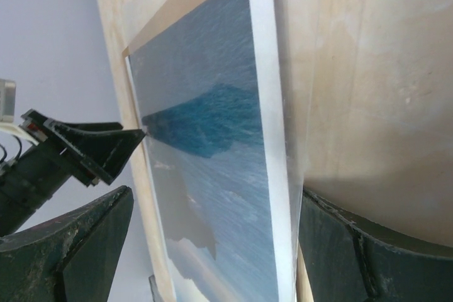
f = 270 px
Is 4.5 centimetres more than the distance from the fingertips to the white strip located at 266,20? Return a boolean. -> false
